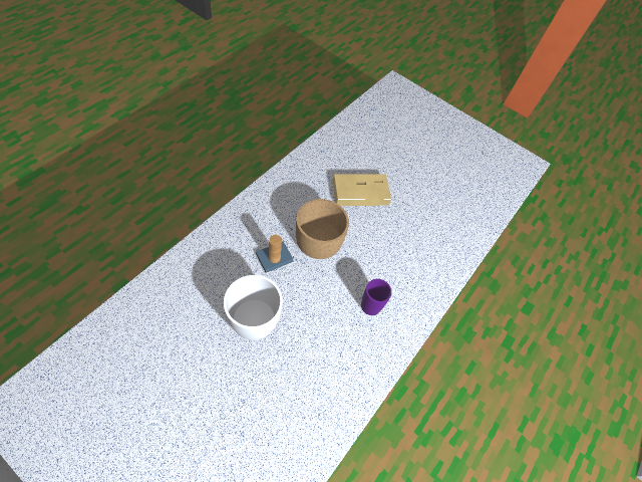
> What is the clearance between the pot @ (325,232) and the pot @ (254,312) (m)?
0.120
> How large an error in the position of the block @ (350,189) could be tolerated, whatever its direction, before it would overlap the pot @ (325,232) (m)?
0.048
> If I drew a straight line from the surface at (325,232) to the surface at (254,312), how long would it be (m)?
0.234
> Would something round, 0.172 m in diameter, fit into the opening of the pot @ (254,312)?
No
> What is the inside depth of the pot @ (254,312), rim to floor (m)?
0.079
